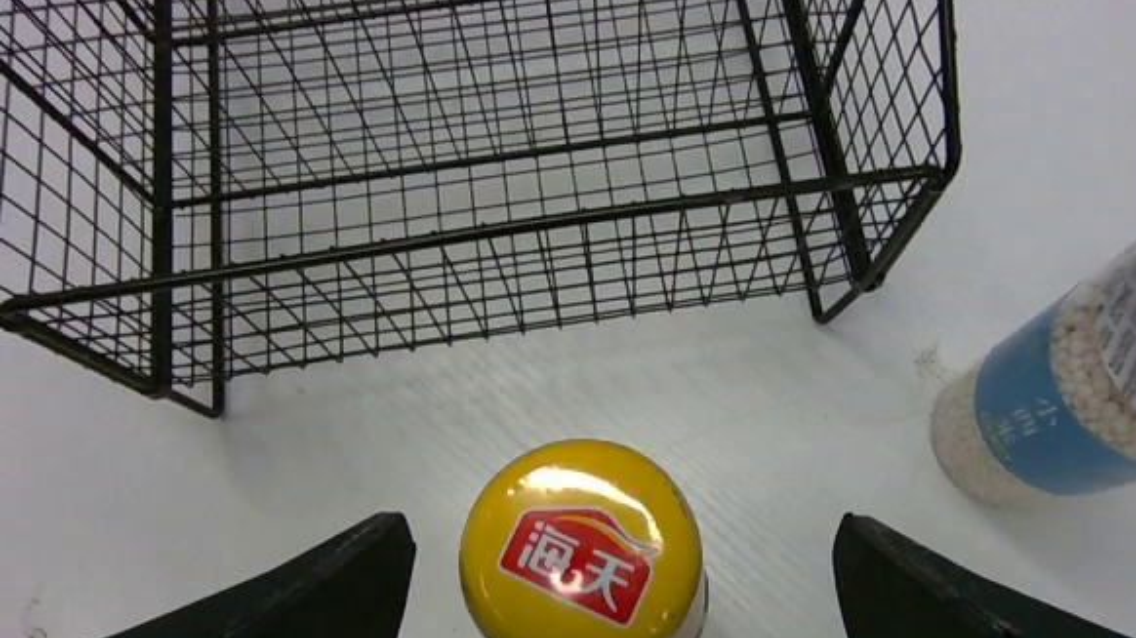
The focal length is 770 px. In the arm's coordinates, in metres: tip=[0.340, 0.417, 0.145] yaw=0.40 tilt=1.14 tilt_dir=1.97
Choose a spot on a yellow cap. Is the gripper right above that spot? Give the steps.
Yellow cap: pixel (580, 560)
Going straight down, the gripper lands at: (618, 529)
Offset right in the image ~ -0.003 m
Offset up in the image ~ -0.011 m
Image right, in the arm's axes = (cos(yaw), sin(yaw)) = (cos(0.40), sin(0.40)) = (0.921, 0.389)
Image up, in the arm's axes = (-sin(yaw), cos(yaw)) = (-0.389, 0.921)
Move = offset right * image right + offset up * image up = -0.003 * (0.921, 0.389) + (-0.011) * (-0.389, 0.921) = (0.002, -0.011) m
Goal = tip + move = (0.340, 0.417) + (0.002, -0.011) = (0.342, 0.406) m
Length of the move = sqrt(0.002**2 + (-0.011)**2) = 0.011 m
Lined up (within 0.02 m)? 0.011 < 0.02, so yes
